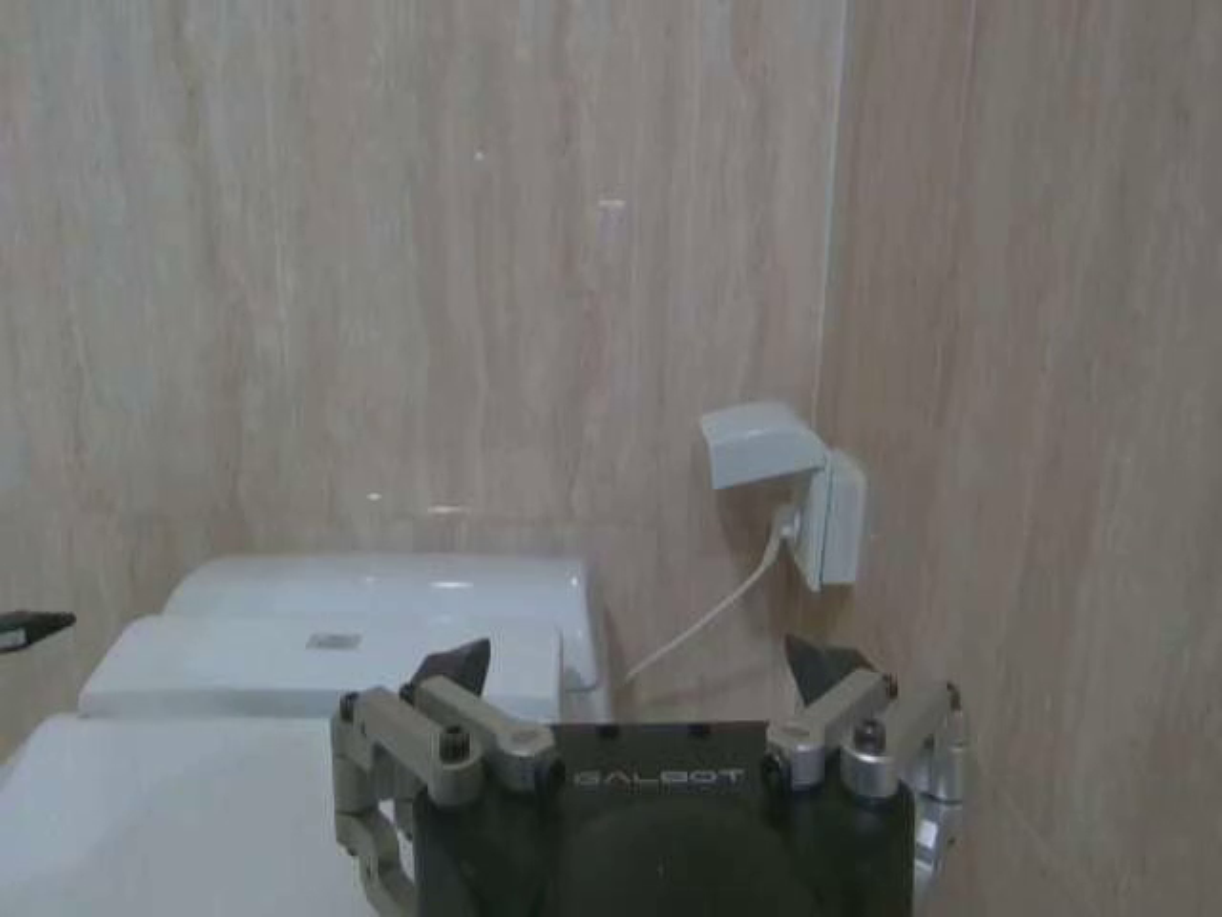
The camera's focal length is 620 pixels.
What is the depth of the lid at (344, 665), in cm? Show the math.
True size: about 36.9 cm
Endpoints: (102, 663), (558, 667)
Size in pixels = sqrt((558 - 102)^2 + (667 - 663)^2) = 456 px
Depth = focal length * true size / size in pixels = 620 * 36.9 / 456 = 50.2 cm
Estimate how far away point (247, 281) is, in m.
0.706
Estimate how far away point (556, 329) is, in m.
0.723
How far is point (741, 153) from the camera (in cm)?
69.3
